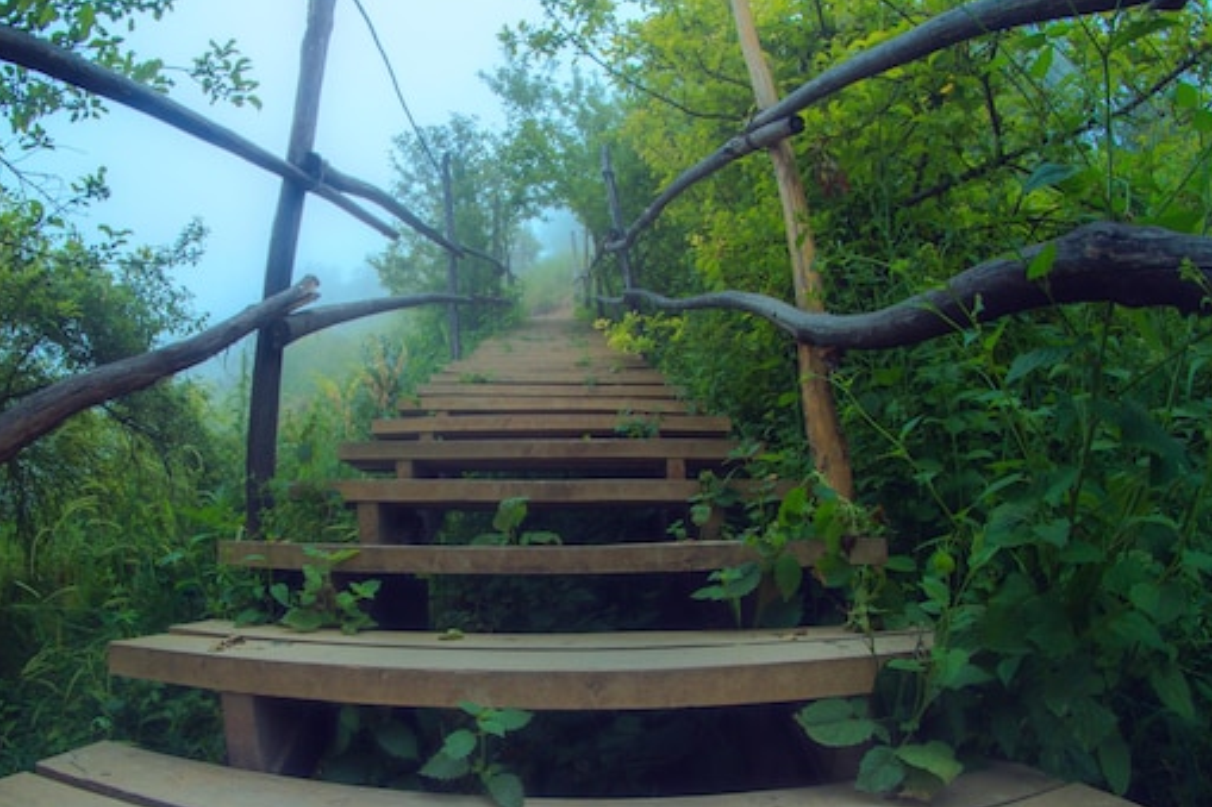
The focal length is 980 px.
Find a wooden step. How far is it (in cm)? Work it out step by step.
Position in the image: (515, 665)
Opposite edges: (108, 658), (915, 651)
Span in pixels = sqrt((915 - 108)**2 + (658 - 651)**2) = 807 px
Physical span ~ 109.6 cm
Distance = focal length * physical span / span in pixels = 980 * 109.6 / 807 = 133.1 cm
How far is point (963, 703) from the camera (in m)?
1.210
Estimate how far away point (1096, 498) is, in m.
1.126
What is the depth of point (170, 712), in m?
1.656
